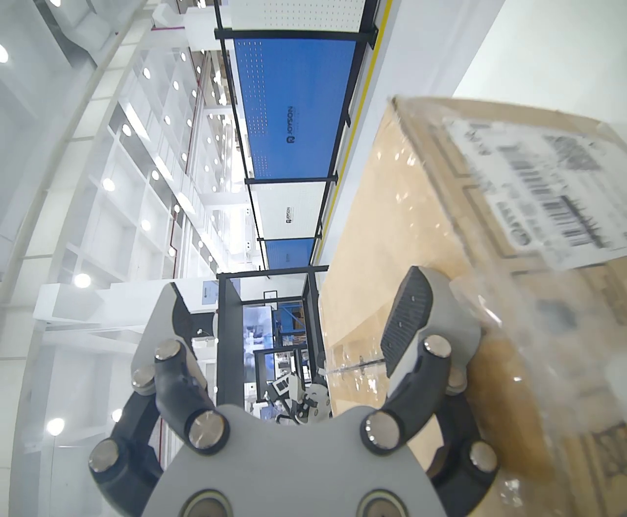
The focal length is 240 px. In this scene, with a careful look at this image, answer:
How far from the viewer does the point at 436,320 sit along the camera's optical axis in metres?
0.08

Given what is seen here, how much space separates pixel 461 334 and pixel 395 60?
205.0 centimetres

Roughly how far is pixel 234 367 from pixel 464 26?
1.73m

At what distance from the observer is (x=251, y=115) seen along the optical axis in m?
2.09

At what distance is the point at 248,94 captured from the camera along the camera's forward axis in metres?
1.94

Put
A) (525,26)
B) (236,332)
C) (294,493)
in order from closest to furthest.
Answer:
(294,493) < (525,26) < (236,332)

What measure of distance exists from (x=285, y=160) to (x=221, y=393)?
93.07 inches

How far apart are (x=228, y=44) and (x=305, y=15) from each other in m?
0.60

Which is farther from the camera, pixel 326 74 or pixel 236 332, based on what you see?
pixel 326 74

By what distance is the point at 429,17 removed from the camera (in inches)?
44.54

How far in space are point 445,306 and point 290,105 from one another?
2.47 m

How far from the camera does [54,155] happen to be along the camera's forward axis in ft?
11.76

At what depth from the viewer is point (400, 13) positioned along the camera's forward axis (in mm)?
1382

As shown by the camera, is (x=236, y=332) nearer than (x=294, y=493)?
No

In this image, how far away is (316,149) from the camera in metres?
2.53

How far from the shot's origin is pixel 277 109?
2.09m

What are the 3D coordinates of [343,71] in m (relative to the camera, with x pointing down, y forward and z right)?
(-1.615, 1.940, 0.284)

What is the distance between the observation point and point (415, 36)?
1272 mm

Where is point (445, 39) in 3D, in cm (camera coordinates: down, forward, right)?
(-107.8, 105.7, 65.5)

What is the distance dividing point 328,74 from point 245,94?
28.68 inches

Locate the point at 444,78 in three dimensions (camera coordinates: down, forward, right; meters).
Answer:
(-0.902, 1.106, 0.663)

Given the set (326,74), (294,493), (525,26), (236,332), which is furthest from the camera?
(326,74)

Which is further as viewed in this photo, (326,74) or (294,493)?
(326,74)
